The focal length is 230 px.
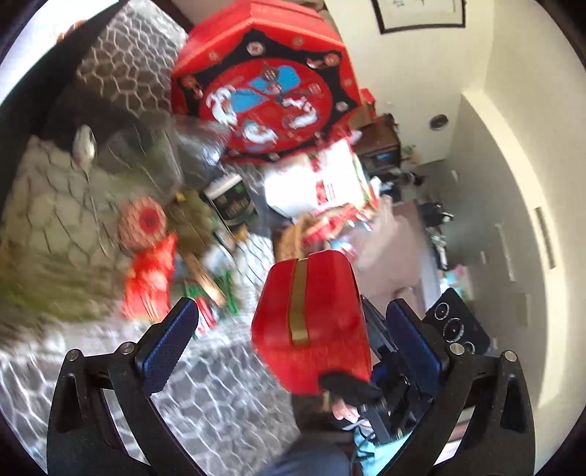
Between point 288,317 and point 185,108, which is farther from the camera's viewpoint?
point 185,108

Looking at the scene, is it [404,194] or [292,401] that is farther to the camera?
[404,194]

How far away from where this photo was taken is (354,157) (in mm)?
584

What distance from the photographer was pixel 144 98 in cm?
21.5

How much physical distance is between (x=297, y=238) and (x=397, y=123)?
278.9cm

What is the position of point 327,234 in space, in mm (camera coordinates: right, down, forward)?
(83, -3, 521)

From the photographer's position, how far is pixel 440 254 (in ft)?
5.852

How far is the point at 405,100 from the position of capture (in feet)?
6.597

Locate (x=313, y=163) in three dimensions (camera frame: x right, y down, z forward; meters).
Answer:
(0.063, -0.203, 0.617)

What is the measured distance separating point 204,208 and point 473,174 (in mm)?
3549

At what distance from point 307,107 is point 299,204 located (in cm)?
26.8

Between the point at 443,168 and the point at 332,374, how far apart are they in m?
4.320

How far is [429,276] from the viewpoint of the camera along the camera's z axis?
1685 mm

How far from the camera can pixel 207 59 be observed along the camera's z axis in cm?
17.0

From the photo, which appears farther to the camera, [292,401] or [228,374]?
[292,401]

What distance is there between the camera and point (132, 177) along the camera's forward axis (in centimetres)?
18.7

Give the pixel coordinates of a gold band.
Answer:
(298,305)

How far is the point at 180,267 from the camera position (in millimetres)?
215
